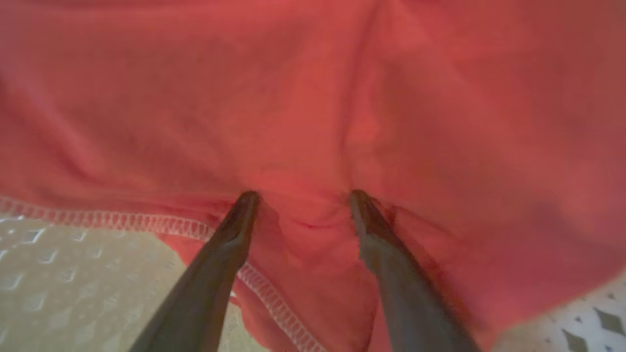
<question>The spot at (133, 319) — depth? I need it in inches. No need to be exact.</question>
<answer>5 inches.</answer>
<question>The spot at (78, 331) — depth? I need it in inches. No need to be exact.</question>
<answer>4 inches.</answer>
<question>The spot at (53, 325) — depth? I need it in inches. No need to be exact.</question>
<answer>4 inches.</answer>
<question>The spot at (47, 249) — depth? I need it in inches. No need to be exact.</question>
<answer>4 inches.</answer>
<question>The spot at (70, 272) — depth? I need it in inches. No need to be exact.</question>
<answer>5 inches.</answer>
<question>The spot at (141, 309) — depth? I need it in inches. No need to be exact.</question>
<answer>5 inches.</answer>
